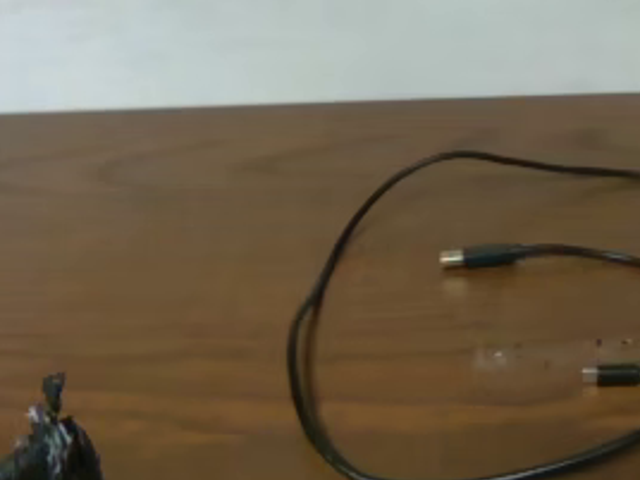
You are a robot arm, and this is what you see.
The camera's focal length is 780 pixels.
Query: what is distance of the spot at (20, 278) to the camera
(Unit: cm) Answer in a sentence.
Result: The spot at (20, 278) sits about 46.5 cm away.
Query: How far off is the spot at (247, 96) from whoever took this picture, in cm? Tell me briefly.
Result: Estimated at 63.0 cm.
Query: How far does the camera sit from the spot at (201, 459), in cm? Tell me briefly.
Result: Roughly 33.1 cm from the viewpoint.
Query: From this vantage point, how far off is the spot at (208, 22), in cm? Answer in a sentence.
Result: Its depth is about 60.1 cm.
Query: Let me know the depth of the spot at (593, 32). (Unit: cm) Tell me briefly.
Result: Depth: 56.4 cm.
